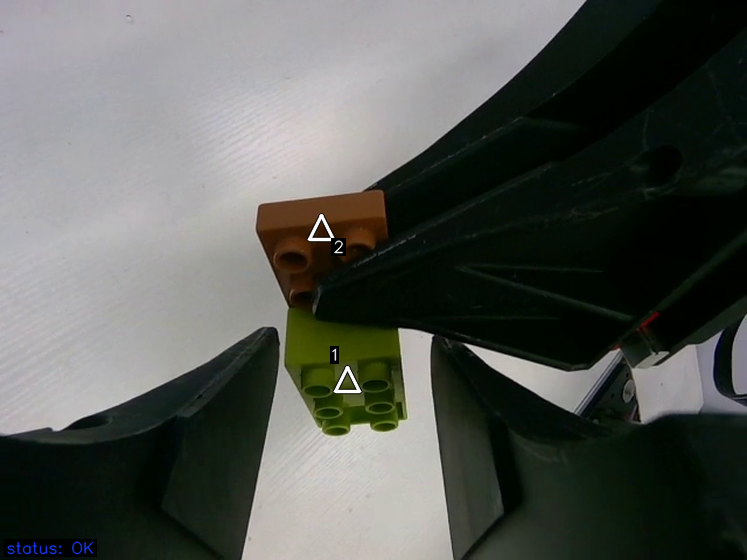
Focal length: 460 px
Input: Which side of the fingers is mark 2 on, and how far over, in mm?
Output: 6 millimetres to the left
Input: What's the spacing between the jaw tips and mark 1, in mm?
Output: 27 millimetres
